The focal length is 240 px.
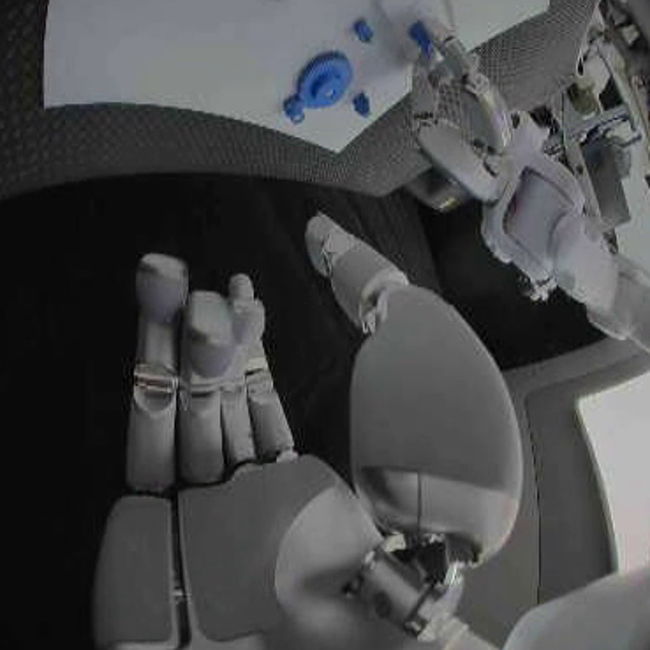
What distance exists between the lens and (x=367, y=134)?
1.190 feet

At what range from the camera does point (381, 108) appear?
0.977 ft

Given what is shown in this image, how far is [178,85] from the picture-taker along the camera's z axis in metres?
0.131

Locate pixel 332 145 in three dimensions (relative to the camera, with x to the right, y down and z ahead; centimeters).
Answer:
(1.7, -23.7, 35.1)

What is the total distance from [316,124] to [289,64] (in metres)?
0.112

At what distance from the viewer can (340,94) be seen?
0.698ft

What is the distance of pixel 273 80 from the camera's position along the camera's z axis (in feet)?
0.595

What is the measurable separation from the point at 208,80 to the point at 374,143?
1.118ft

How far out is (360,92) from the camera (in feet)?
0.819

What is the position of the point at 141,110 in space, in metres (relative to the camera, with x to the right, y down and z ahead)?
(-0.150, -0.147, 0.129)

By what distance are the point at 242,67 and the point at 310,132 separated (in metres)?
0.157

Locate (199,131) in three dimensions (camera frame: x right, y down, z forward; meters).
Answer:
(-0.126, -0.163, 0.193)

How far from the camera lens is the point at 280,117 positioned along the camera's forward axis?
0.237 metres

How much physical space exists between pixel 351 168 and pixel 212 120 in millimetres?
349

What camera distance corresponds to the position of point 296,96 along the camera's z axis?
0.213m

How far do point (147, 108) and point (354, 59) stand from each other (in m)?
0.210

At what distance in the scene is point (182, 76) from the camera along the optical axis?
0.415 feet
